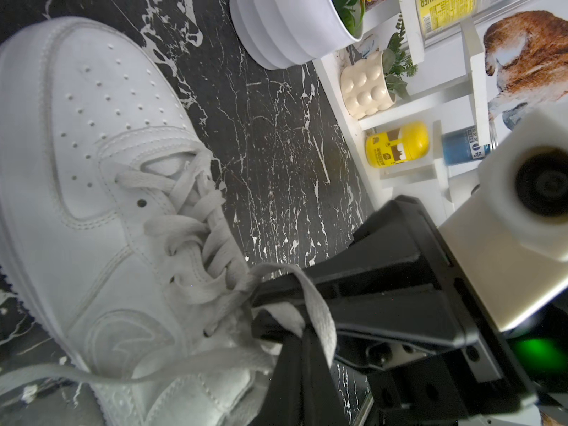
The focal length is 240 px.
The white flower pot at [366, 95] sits 440 millimetres from the camera.
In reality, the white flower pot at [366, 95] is 80 millimetres wide.
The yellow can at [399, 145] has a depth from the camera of 487 millimetres.
